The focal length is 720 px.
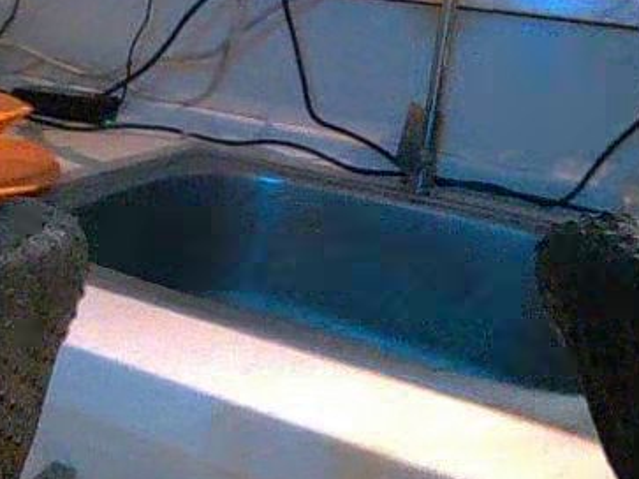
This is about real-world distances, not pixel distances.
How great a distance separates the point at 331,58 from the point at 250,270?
0.815 feet

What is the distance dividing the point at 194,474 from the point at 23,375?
25.6cm

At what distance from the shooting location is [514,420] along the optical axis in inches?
12.71

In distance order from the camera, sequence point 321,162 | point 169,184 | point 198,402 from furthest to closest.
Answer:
point 321,162 > point 169,184 > point 198,402

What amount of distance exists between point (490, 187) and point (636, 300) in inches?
26.87

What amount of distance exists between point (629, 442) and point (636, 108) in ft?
2.257

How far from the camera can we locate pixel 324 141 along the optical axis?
31.31 inches

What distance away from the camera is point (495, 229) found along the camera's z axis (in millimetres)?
672

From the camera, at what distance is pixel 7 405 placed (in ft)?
0.248

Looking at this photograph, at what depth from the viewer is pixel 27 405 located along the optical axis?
0.266 ft

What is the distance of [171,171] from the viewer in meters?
0.694

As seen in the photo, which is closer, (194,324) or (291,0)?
(194,324)

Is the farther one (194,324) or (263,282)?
(263,282)

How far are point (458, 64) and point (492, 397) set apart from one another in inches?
18.89

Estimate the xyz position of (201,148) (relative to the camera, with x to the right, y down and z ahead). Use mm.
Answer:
(-135, -104, 795)

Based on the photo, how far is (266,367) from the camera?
1.081ft

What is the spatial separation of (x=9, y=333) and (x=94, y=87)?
866mm

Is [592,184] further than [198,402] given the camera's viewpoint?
Yes

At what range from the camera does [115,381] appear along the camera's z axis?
1.054 feet

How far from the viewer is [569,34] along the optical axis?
0.701 m

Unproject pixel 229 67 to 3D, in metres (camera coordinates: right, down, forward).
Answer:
(-0.106, -0.203, 0.817)

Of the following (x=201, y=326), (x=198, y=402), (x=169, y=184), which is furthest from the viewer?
(x=169, y=184)

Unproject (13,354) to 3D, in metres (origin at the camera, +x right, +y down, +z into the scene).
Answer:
(-0.034, 0.013, 0.077)
